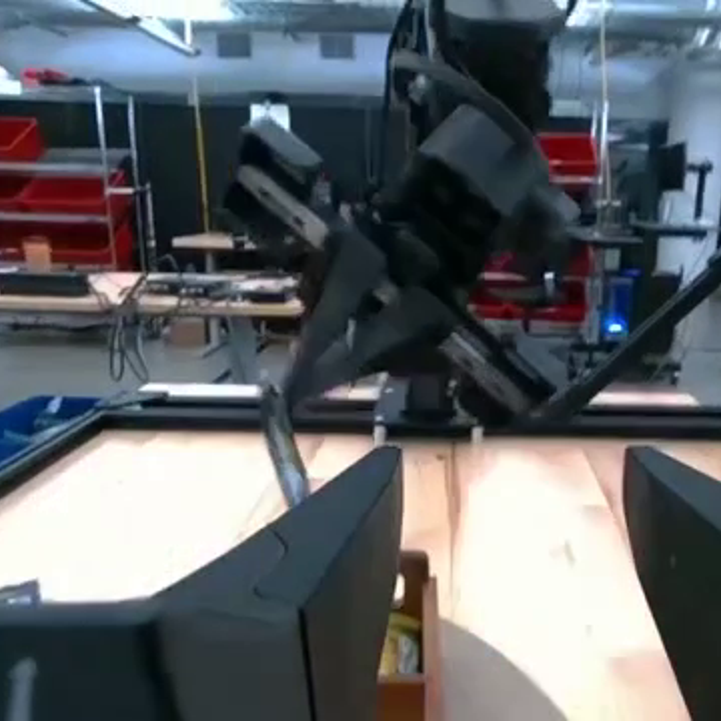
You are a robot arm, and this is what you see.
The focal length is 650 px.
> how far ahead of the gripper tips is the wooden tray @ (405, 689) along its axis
I'd say 12.0 centimeters.
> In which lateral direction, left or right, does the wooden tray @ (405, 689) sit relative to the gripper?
The answer is left.
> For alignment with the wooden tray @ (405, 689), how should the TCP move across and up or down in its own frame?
The gripper should go 3.3 centimeters left and 17.3 centimeters down.
